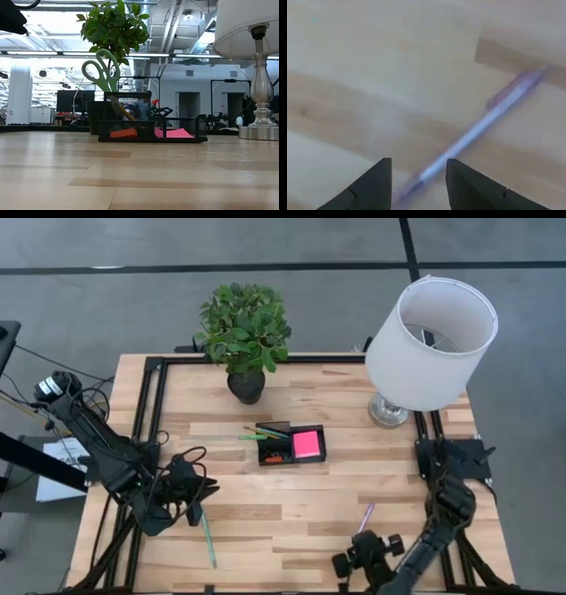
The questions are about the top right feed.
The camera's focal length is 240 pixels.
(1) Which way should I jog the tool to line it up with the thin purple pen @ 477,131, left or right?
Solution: The thin purple pen @ 477,131? right.
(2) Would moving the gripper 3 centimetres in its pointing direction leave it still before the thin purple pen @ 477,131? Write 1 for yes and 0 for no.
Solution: 1
